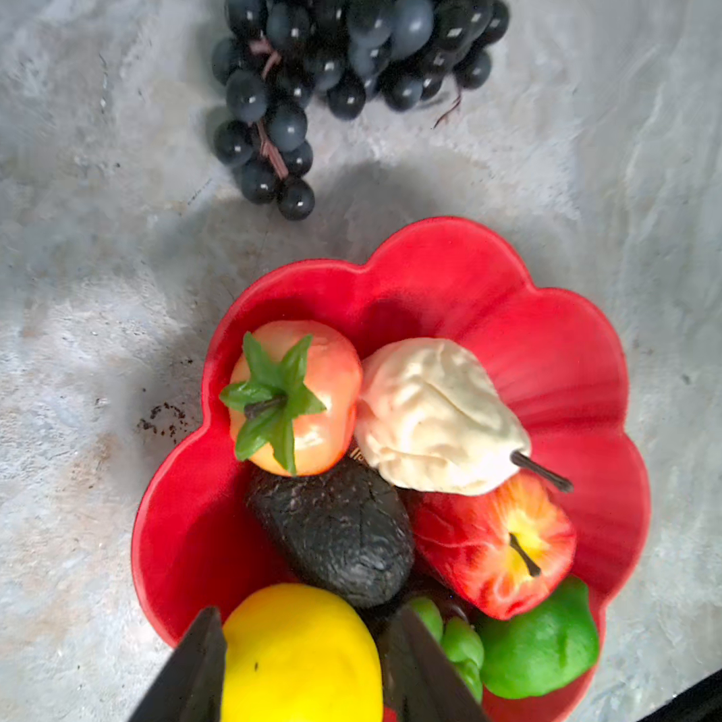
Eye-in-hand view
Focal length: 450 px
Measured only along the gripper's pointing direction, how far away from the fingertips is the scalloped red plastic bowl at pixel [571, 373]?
15.0 centimetres.
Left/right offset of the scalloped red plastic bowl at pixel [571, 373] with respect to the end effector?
14.0 centimetres to the right.
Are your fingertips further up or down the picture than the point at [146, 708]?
Up.
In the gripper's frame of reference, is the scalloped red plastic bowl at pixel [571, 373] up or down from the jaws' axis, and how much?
2.4 centimetres down.
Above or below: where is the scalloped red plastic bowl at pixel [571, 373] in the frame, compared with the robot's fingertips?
Above.
